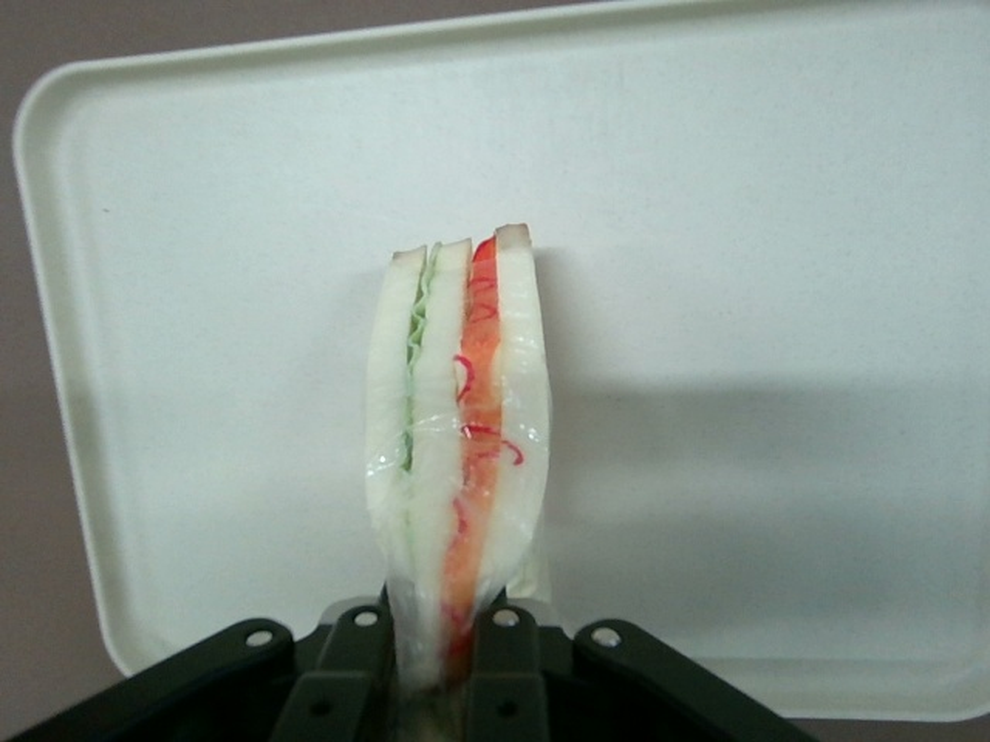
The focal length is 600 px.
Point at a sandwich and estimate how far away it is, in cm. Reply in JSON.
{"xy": [455, 449], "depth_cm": 13.9}
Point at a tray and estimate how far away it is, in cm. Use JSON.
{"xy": [775, 232], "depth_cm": 21.9}
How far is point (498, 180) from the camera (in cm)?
22.7
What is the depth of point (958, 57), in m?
0.20
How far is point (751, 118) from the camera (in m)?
0.21
